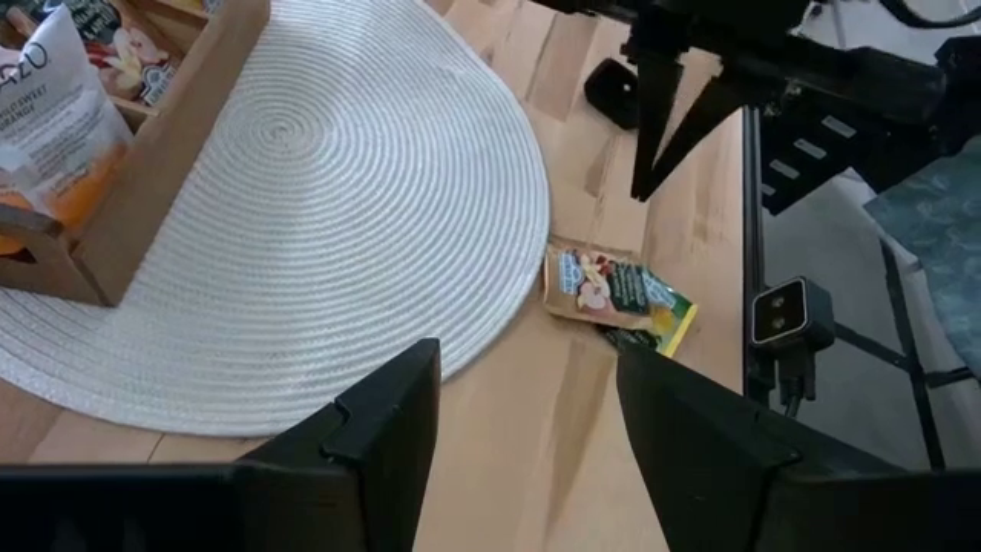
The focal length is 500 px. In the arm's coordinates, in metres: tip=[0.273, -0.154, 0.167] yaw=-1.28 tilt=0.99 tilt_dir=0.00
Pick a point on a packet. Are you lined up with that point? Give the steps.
Packet: pixel (134, 55)
Spot straight below the gripper: (378, 490)
Gap right in the picture ≈ -0.166 m
Gap up in the picture ≈ 0.204 m
Picture right, in the arm's axes = (cos(yaw), sin(yaw)) = (cos(-1.28), sin(-1.28)) = (0.287, -0.958)
Picture up, in the arm's axes = (-sin(yaw), cos(yaw)) = (0.958, 0.287)
Move = gap right × picture right + gap up × picture up = -0.166 × (0.287, -0.958) + 0.204 × (0.958, 0.287) = (0.148, 0.218) m
Goal = tip + move = (0.273, -0.154) + (0.148, 0.218) = (0.421, 0.064) m
Length of the move = √(0.148² + 0.218²) = 0.263 m
Lined up (within 0.02 m)? 0.263 ≥ 0.02, so no
